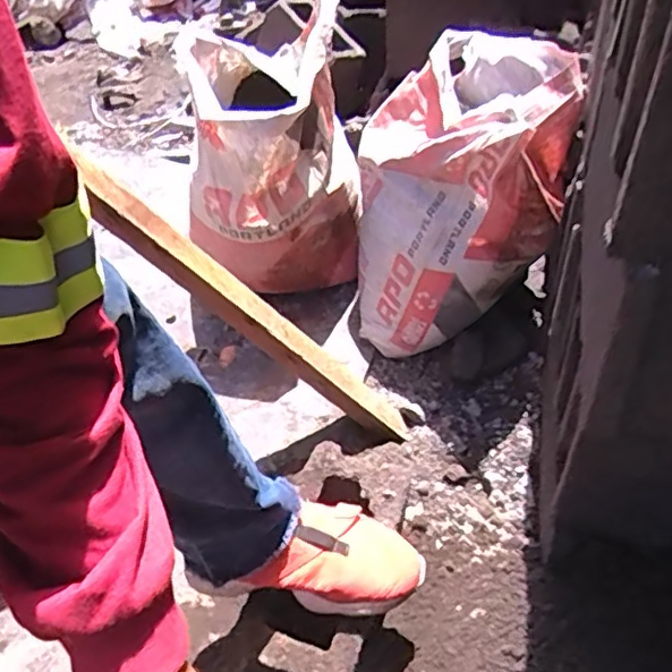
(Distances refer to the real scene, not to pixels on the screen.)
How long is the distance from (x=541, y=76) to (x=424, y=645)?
79.3 cm

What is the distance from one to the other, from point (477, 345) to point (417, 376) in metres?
0.118

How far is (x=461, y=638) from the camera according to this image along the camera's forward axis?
2.341 ft

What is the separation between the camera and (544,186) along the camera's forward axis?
984 mm

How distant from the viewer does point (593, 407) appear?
59.4 cm

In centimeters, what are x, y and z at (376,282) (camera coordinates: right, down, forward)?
(7.0, -9.1, 114.2)

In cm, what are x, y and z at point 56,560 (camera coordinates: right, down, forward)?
(-13.0, 10.4, 30.7)

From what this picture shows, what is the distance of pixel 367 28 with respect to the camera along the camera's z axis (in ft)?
5.413

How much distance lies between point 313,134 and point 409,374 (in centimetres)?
43.3

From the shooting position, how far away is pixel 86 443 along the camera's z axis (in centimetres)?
30.7

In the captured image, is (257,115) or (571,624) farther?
(257,115)

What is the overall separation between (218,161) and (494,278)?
47.5 centimetres

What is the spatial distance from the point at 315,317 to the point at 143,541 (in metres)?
0.935

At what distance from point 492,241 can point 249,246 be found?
1.380 ft

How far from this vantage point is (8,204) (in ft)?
0.806

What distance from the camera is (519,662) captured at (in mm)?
657

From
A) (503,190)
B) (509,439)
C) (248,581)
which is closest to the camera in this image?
(248,581)

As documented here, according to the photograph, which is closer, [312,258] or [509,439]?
[509,439]

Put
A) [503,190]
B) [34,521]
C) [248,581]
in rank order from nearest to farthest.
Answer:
[34,521] < [248,581] < [503,190]

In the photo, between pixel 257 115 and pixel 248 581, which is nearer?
pixel 248 581

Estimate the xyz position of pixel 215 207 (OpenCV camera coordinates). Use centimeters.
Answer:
(-19.7, -21.0, 109.2)

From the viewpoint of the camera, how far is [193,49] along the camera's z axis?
1.045 metres

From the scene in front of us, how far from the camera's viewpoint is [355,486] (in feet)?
2.648
